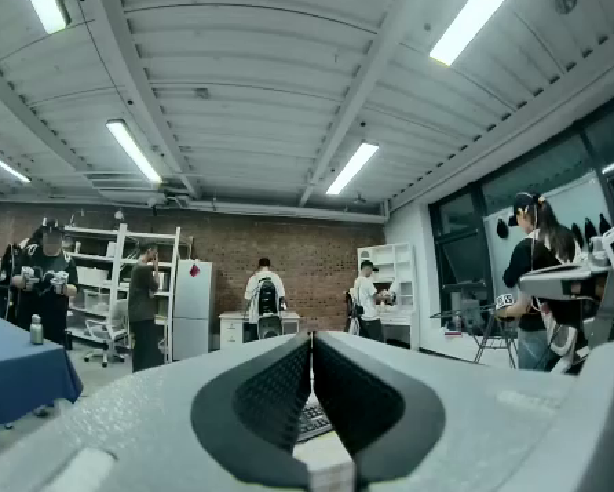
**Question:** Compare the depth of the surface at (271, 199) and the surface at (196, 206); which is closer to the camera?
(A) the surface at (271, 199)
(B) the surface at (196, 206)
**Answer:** (B)

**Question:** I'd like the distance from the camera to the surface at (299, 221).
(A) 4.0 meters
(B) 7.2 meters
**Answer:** (A)

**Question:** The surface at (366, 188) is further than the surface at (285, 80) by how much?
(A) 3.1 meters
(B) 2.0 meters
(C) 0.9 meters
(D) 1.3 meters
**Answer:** (B)

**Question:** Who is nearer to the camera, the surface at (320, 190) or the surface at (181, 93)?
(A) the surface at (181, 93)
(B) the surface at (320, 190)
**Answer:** (A)

